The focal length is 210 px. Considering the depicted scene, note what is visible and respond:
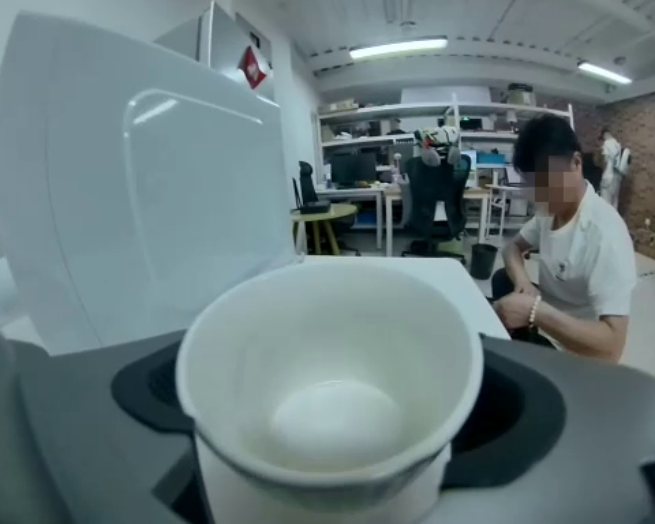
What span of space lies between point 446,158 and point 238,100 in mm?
1569

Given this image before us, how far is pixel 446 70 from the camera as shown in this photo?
2052 millimetres

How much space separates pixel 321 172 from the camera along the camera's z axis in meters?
2.834

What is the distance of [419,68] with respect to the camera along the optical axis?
2172 millimetres

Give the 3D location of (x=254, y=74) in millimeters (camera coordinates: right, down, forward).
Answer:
(-274, -691, 554)

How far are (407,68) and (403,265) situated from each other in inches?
143.88

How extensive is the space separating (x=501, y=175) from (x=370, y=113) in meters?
1.982

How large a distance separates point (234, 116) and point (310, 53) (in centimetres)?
355.2

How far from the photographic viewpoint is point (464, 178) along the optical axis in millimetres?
1357

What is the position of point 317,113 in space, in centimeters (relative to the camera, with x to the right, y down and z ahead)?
(-14.2, -211.1, 249.0)

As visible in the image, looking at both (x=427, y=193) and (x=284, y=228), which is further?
(x=427, y=193)

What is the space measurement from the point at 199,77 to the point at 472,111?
343.2 centimetres

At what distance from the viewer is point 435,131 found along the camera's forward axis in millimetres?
1179

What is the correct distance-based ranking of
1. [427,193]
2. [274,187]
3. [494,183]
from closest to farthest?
[274,187] → [427,193] → [494,183]

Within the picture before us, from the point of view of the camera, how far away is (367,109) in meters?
2.291

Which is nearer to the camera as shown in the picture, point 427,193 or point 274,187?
point 274,187

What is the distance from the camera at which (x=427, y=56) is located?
2.026 meters

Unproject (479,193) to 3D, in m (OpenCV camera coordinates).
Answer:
(1.385, -0.587, 1.550)

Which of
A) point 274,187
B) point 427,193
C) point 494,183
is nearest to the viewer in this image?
point 274,187

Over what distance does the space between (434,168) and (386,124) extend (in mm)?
1790

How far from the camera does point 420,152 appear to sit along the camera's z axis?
4.335 ft

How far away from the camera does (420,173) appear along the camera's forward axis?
4.698ft
